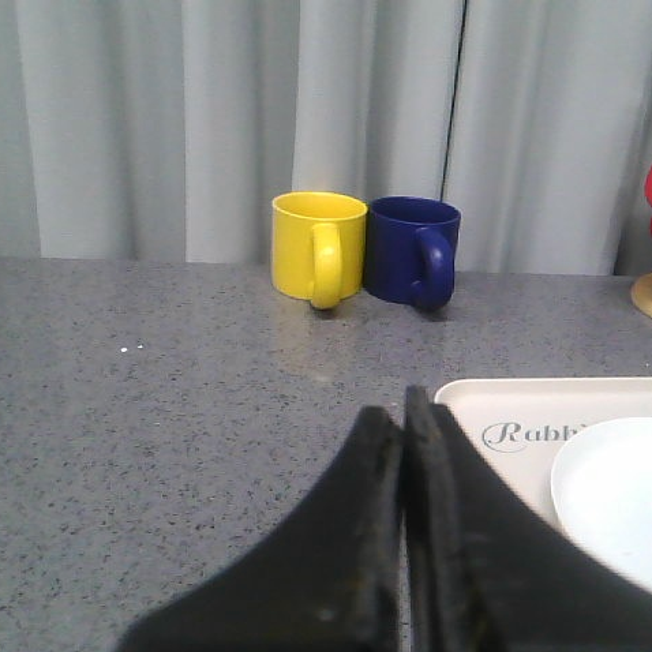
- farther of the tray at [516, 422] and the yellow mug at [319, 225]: The yellow mug.
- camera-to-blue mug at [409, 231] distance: 59 cm.
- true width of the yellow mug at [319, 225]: 8 cm.
